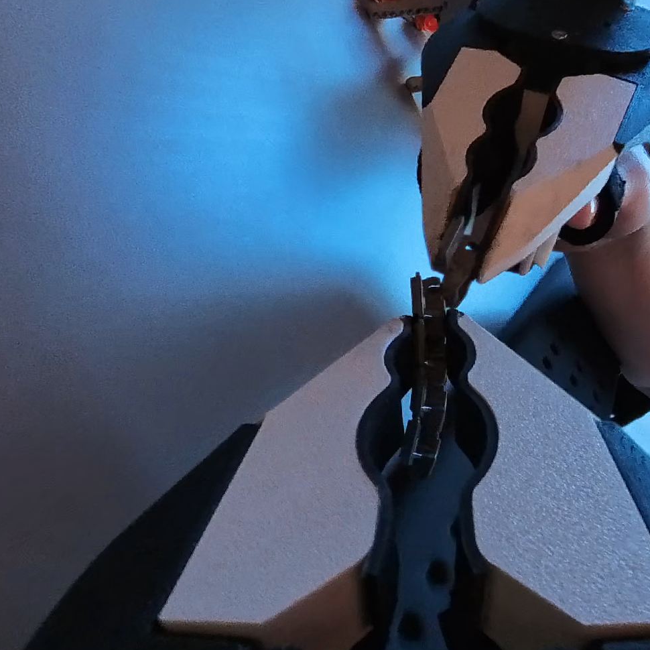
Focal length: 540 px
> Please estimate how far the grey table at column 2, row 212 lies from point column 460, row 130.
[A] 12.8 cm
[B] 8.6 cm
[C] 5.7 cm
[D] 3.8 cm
A
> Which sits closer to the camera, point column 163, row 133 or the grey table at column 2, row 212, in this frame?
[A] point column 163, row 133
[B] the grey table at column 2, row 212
B
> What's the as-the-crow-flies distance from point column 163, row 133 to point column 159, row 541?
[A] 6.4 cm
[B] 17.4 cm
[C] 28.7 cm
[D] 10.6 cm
B
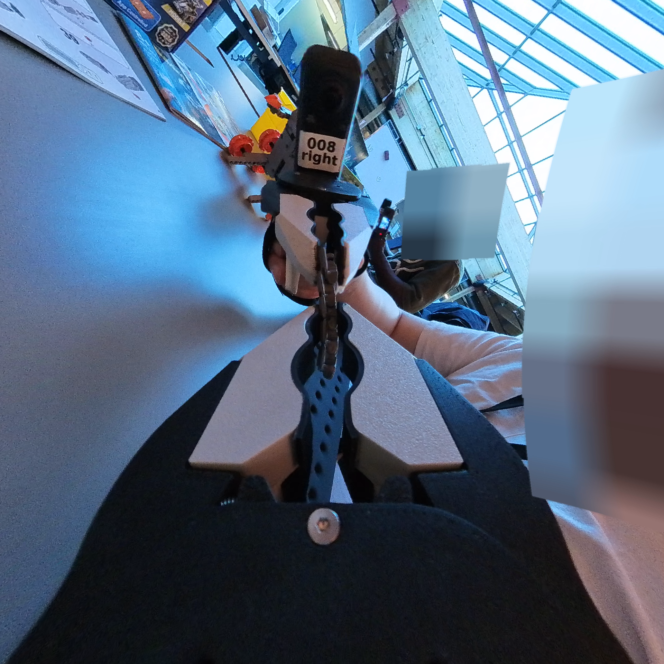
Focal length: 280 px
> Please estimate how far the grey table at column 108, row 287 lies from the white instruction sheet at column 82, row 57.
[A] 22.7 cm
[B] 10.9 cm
A
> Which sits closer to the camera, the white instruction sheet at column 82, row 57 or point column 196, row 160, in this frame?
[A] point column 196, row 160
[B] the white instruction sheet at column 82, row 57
B
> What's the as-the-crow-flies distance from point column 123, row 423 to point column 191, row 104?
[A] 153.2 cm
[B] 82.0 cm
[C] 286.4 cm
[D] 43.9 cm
D
